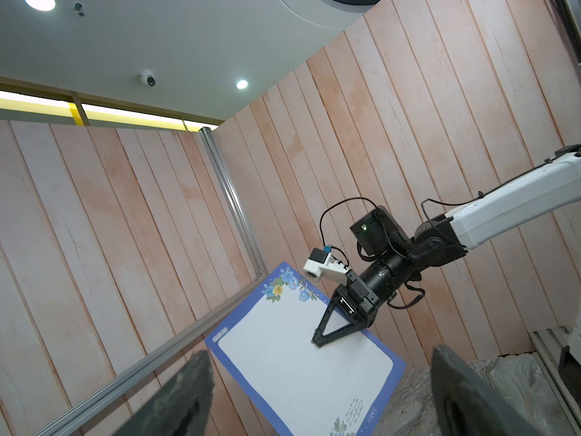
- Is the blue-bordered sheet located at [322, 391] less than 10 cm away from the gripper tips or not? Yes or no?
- no
